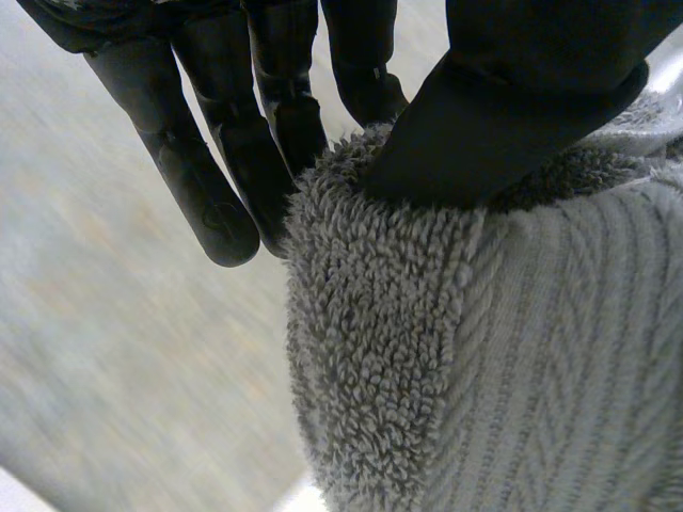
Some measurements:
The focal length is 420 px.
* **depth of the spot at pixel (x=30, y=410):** 52 centimeters.
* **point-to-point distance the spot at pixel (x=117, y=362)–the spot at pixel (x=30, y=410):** 11 centimeters.
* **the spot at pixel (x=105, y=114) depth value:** 54 centimeters.
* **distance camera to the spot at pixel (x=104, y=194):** 54 centimeters.
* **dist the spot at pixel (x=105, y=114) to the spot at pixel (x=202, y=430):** 44 centimeters.
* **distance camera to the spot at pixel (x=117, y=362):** 54 centimeters.
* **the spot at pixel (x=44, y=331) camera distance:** 52 centimeters.
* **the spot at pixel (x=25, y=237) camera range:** 52 centimeters.
